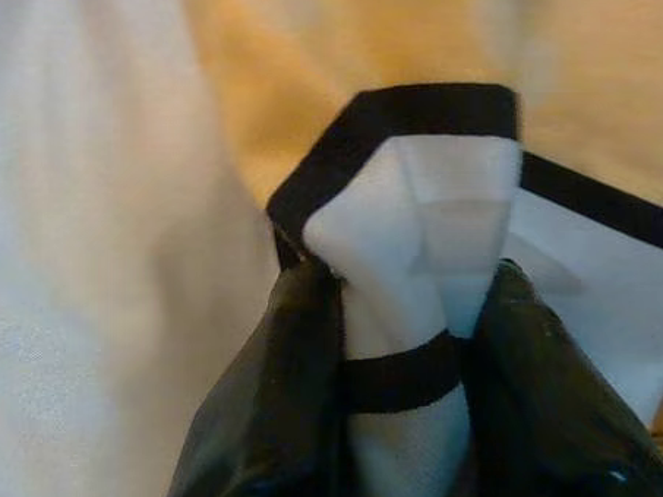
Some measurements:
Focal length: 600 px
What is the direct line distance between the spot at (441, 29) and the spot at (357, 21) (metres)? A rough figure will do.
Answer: 0.01 metres
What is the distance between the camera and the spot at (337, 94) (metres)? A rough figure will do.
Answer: 0.07 metres
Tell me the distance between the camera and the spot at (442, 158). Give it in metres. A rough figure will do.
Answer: 0.07 metres
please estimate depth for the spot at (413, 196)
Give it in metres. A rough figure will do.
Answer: 0.07 metres
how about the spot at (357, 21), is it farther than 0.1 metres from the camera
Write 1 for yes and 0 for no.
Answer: 0
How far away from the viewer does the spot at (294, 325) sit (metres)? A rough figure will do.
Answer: 0.07 metres
